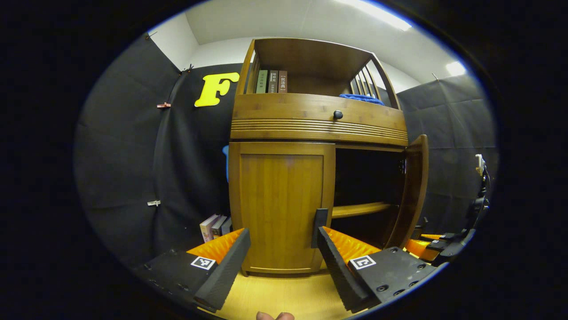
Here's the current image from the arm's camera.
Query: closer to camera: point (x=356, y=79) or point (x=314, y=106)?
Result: point (x=314, y=106)
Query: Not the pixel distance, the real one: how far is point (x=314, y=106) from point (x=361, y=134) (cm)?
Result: 16.0 cm
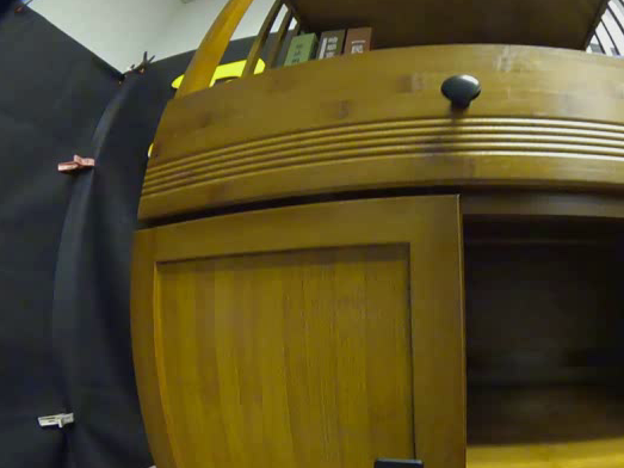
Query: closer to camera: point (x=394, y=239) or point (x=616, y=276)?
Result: point (x=394, y=239)
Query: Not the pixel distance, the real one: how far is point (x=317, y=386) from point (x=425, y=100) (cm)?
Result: 25.2 cm
